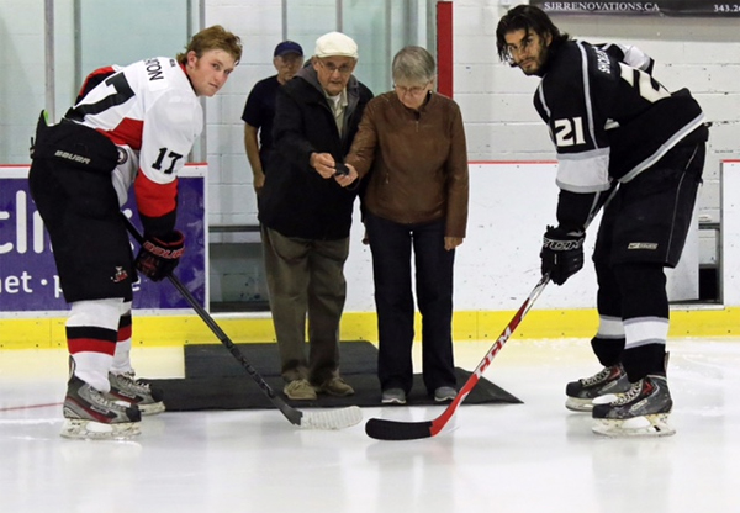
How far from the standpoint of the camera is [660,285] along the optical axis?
5.61m

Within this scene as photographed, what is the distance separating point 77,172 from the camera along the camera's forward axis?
18.4 ft

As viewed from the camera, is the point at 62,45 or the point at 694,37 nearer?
the point at 62,45

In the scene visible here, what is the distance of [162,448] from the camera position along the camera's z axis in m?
5.43

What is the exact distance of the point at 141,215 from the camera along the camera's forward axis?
582 centimetres

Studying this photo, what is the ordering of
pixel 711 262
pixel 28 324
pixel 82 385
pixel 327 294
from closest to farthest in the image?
1. pixel 82 385
2. pixel 327 294
3. pixel 28 324
4. pixel 711 262

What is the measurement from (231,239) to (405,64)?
4449 mm

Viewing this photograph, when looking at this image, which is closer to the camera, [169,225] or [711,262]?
[169,225]

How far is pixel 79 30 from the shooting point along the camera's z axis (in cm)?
1038

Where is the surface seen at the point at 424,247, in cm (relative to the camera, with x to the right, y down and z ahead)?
(17, -3, 660)

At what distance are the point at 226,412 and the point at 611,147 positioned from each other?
58.6 inches

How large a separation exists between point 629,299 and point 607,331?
731 mm

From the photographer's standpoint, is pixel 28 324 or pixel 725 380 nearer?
pixel 725 380

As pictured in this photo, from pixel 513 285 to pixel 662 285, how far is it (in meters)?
4.25

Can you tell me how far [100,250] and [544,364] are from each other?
3134 mm

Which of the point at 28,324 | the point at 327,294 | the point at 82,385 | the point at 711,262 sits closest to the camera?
the point at 82,385

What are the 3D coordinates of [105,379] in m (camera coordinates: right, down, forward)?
(-0.72, 0.33, 5.64)

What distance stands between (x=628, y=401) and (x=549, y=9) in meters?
6.67

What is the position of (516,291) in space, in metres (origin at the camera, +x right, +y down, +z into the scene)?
(0.69, 0.17, 9.88)

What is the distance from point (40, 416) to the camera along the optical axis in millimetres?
6325

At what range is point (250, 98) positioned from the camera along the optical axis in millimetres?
9457

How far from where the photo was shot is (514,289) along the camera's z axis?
389 inches

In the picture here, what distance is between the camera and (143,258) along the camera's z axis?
19.5 ft
